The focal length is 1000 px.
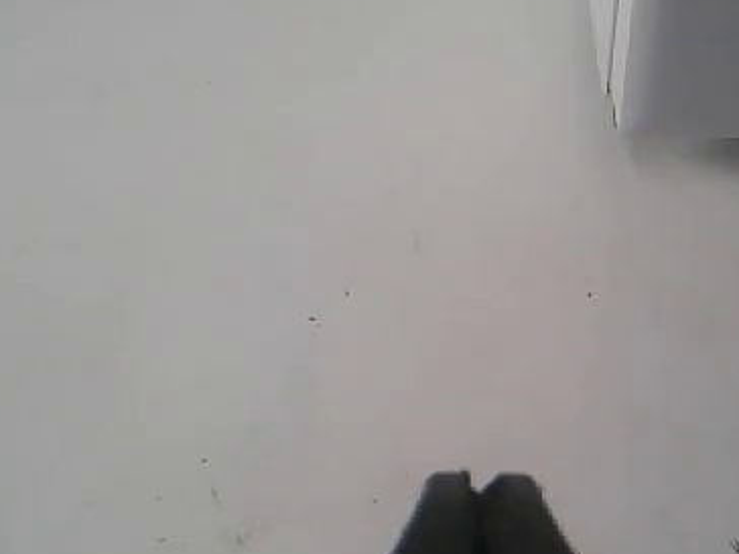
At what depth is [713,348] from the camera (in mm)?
297

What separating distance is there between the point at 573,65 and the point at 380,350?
0.18 meters

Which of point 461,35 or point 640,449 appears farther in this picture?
point 461,35

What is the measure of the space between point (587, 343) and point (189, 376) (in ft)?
0.40

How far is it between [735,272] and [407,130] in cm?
14.1

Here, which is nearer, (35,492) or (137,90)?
(35,492)

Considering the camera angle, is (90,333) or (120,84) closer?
(90,333)

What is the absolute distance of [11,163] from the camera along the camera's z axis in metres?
0.39

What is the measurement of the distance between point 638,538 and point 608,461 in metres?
0.03

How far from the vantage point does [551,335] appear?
0.31 meters

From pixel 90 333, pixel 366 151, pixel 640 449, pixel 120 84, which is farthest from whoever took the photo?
pixel 120 84

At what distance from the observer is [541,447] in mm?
275

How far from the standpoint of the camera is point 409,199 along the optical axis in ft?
1.19

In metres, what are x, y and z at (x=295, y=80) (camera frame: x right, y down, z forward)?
(-0.031, -0.083, 0.427)

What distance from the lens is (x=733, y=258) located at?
0.33m

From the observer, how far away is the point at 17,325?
327mm

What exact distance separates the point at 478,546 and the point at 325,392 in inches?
7.93

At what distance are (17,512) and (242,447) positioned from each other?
0.06 metres

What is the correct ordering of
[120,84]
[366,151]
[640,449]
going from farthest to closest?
[120,84] > [366,151] > [640,449]

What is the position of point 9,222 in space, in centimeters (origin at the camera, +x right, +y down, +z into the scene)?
(-12.5, -1.9, 36.6)

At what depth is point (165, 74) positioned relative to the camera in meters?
0.44

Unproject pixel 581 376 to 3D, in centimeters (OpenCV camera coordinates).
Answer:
(6.3, 3.0, 29.3)

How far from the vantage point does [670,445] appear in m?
0.27
